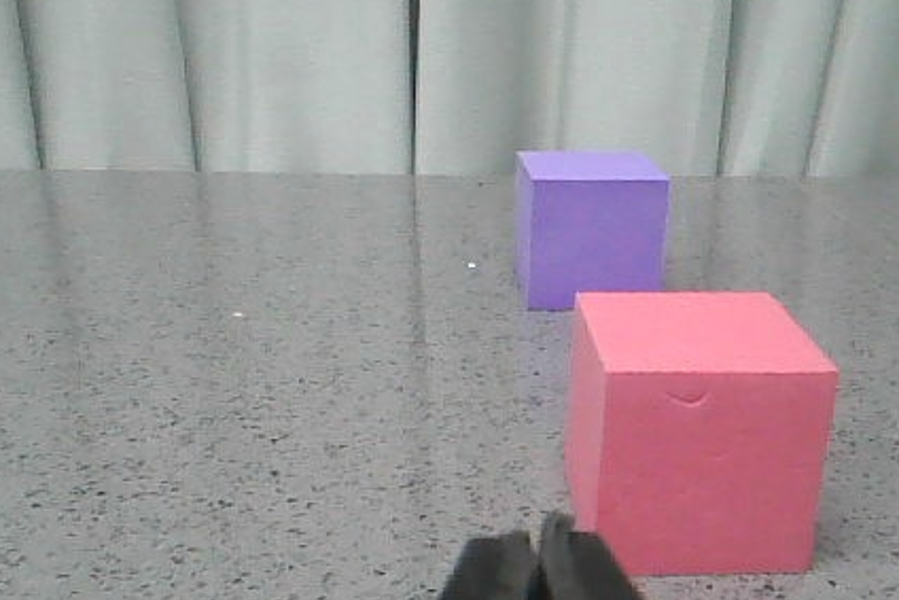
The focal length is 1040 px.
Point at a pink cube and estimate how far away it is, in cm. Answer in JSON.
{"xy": [702, 393], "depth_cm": 25.6}
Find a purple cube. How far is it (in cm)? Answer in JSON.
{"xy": [588, 206], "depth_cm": 44.7}
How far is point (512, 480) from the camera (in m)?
0.322
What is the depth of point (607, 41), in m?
0.686
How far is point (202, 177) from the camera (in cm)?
68.4
